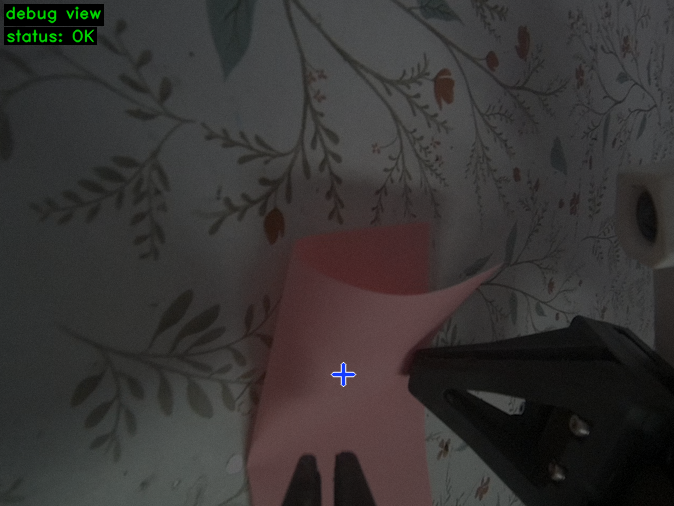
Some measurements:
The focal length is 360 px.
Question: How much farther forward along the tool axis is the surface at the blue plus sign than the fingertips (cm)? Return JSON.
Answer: {"estimate_cm": 5.1}

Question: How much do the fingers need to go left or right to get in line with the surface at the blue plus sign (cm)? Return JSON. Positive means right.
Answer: {"right_cm": 0.6}

